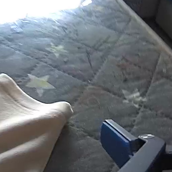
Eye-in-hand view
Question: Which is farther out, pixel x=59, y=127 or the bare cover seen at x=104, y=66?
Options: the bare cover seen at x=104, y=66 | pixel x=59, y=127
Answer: the bare cover seen at x=104, y=66

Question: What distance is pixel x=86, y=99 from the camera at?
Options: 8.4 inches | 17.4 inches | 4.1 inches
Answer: 8.4 inches

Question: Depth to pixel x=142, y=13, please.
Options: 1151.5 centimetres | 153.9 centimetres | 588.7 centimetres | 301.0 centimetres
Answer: 153.9 centimetres

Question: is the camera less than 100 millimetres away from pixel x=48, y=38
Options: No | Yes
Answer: No

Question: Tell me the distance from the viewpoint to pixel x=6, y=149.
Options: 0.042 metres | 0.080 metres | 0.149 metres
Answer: 0.149 metres

